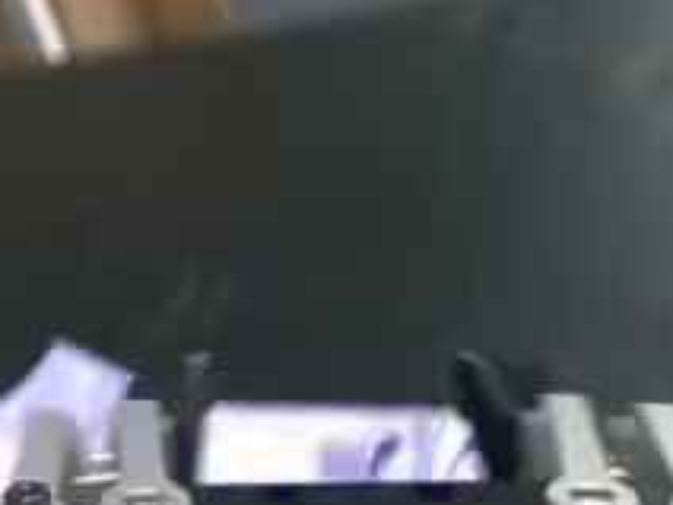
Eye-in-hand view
Query: How far off is the surface at 61,449 from whoever took this picture?
Result: 18.3cm
Query: What distance is the surface at 328,350 from the camera at?
Result: 35.6cm
Query: Estimate the camera's range to the surface at 306,303.
Result: 37.9cm
Query: Work out how far the surface at 484,49 is from the camera's viewpoint.
Result: 49.4cm
Query: Tell me how far into the scene the surface at 369,214 sits, measured from the camera.
Result: 41.2cm
Query: Give me the range from the camera to the surface at 519,284.
Result: 35.5cm
